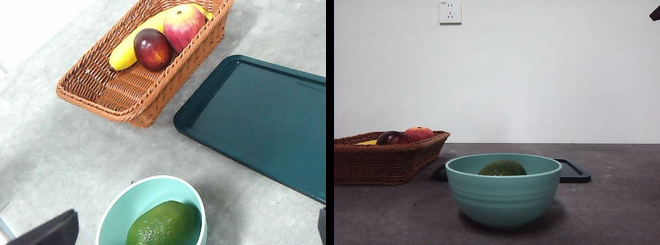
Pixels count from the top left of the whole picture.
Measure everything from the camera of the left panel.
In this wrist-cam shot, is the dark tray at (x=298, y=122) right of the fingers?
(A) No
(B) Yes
B
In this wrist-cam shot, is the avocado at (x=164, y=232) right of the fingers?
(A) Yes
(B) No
B
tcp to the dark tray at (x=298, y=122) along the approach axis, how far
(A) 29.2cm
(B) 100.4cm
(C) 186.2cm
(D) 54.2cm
A
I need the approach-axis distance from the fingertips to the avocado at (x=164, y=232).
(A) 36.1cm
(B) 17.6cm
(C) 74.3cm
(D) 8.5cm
B
